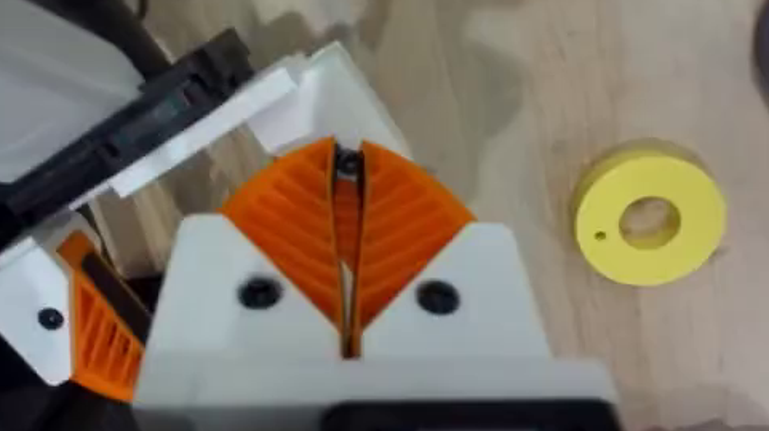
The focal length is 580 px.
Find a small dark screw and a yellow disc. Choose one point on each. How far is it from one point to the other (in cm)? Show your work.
Small dark screw: at (437, 292), depth ≈ 13.7 cm
Yellow disc: at (649, 171), depth ≈ 35.4 cm
Gap across the image ≈ 16.9 cm
Depth gap = 35.4 - 13.7 = 21.7 cm
Distance = sqrt(gap across the image^2 + depth gap^2) = sqrt(16.9^2 + 21.7^2) = 27.5 cm
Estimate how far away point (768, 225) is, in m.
0.373
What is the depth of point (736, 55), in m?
0.346
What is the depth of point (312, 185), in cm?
17.5
